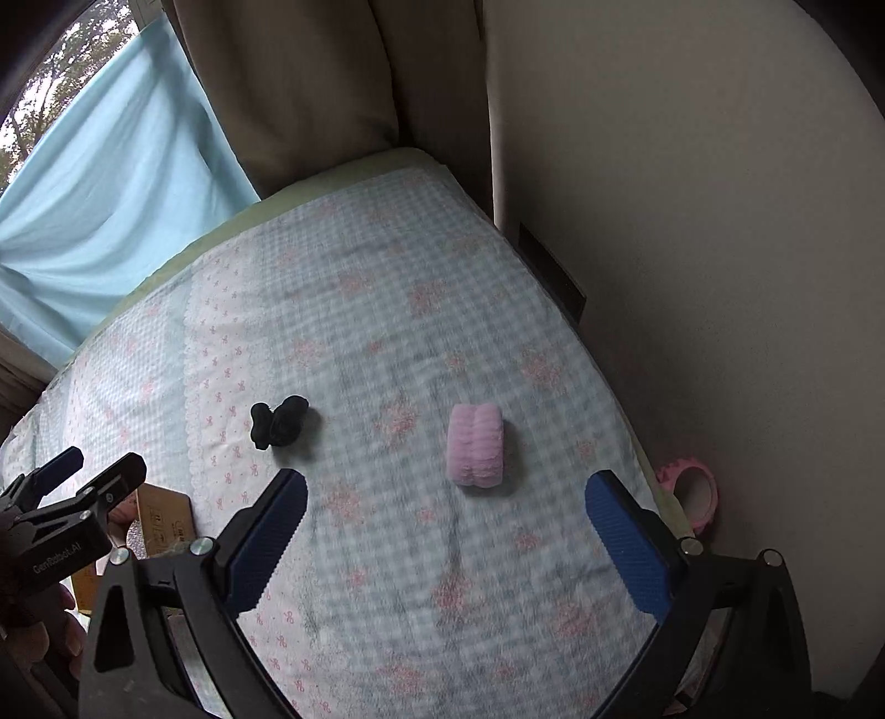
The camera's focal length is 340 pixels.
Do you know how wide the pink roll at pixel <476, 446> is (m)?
0.053
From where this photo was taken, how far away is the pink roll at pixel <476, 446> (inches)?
11.8
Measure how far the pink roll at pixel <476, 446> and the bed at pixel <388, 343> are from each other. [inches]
6.9
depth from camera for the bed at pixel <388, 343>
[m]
0.404
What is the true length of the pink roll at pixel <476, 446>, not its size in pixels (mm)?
78
